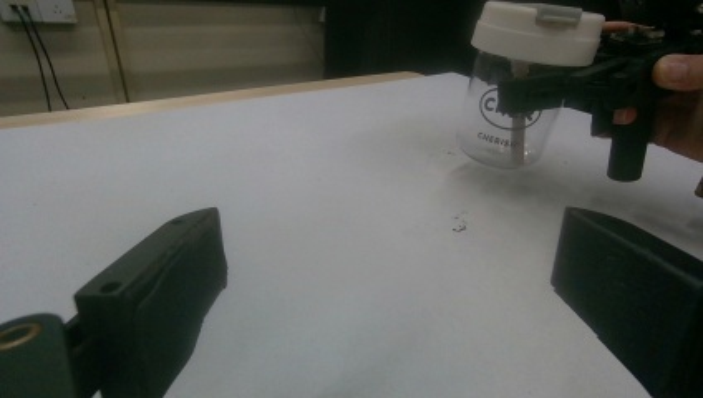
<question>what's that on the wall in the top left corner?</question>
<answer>It's a white wall socket with black cables plugged into it.</answer>
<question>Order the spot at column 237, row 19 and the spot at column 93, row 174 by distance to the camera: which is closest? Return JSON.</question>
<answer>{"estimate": "spot at column 93, row 174"}</answer>
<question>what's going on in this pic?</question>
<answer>A gripper's dark jaws are open over a white table while a hand at the right holds a black device against a clear cup with a white lid.</answer>
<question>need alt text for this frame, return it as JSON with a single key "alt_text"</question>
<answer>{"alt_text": "Wrist camera view of a white tabletop with dark gripper jaws in the foreground and a clear, white-lidded cup by a hand-held black device at the upper right"}</answer>
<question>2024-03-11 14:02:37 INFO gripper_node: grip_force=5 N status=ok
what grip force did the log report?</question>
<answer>5 N</answer>
